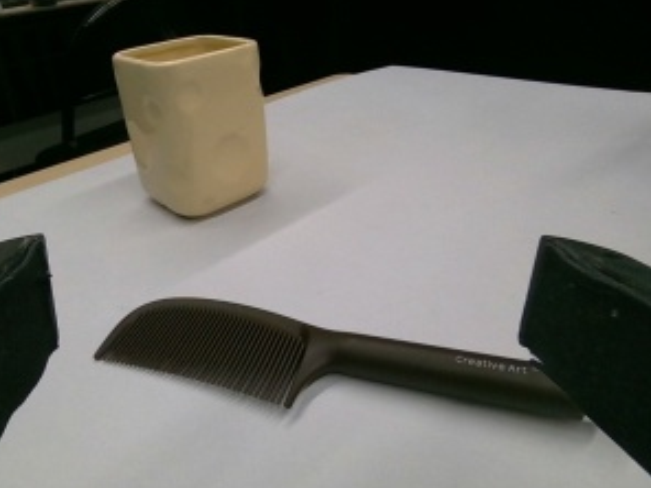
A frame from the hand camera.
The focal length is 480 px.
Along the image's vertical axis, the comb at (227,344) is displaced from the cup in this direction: down.
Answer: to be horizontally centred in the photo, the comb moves right.
